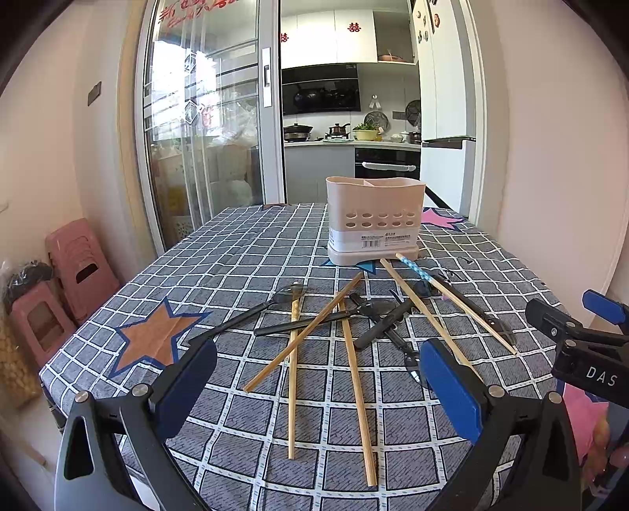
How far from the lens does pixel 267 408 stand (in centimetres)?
17.3

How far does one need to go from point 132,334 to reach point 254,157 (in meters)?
0.685

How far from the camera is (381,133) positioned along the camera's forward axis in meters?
2.176

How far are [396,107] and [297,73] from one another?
105.5 centimetres

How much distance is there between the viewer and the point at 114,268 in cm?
109.3

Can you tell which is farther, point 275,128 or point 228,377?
point 275,128

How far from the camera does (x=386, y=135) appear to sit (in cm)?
217.7

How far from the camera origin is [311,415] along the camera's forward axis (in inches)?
6.64

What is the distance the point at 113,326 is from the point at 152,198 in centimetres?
89.3

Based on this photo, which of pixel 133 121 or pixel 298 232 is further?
pixel 133 121

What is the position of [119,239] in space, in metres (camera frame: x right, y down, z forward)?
(-1.057, -0.158, 0.971)

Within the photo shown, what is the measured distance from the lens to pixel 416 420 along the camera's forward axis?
15.4 centimetres

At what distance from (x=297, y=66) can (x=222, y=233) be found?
213.3cm

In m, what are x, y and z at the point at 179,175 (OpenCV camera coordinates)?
(-0.581, -0.394, 0.846)

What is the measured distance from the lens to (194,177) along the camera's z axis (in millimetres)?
804

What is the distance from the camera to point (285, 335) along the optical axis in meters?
0.252

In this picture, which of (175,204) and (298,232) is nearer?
(298,232)

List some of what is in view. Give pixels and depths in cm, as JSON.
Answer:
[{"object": "sliding door", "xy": [205, 118], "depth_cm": 68.4}, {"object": "holder", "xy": [376, 220], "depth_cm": 35.4}]
